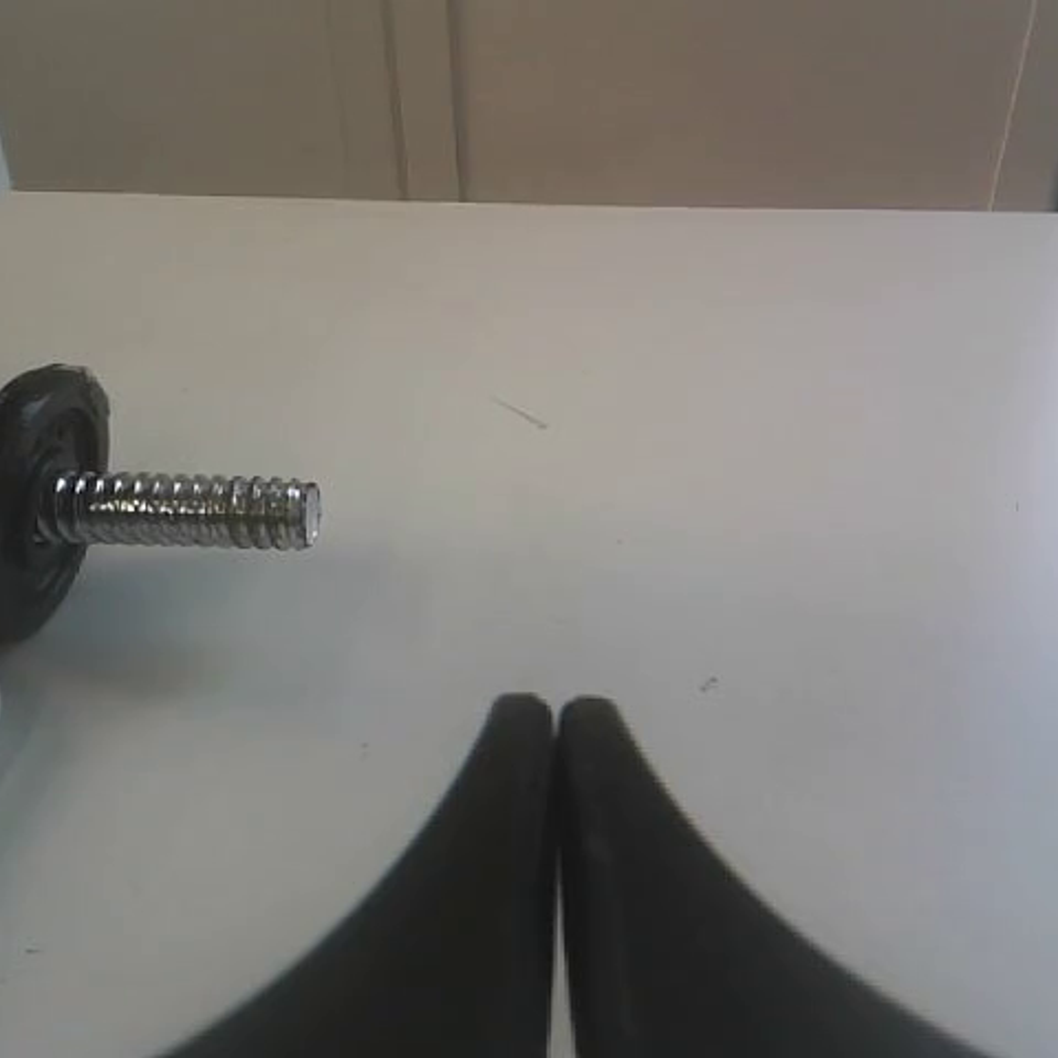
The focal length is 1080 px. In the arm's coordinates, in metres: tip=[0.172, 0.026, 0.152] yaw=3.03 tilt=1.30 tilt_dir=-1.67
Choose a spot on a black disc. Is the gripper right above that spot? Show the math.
Black disc: pixel (5, 578)
Spot straight below the gripper: below the image
Offset right in the image ≈ -0.154 m
Offset up in the image ≈ 0.157 m
Image right, in the arm's axes = (cos(yaw), sin(yaw)) = (cos(3.03), sin(3.03)) = (-0.994, 0.111)
Image up, in the arm's axes = (-sin(yaw), cos(yaw)) = (-0.111, -0.994)
Move = offset right × image right + offset up × image up = -0.154 × (-0.994, 0.111) + 0.157 × (-0.111, -0.994) = (0.136, -0.173) m
Target = tip + move = (0.172, 0.026) + (0.136, -0.173) = (0.308, -0.147) m
Distance to move = √(0.136² + (-0.173)²) = 0.220 m
Lined up (within 0.02 m)? 0.220 ≥ 0.02, so no
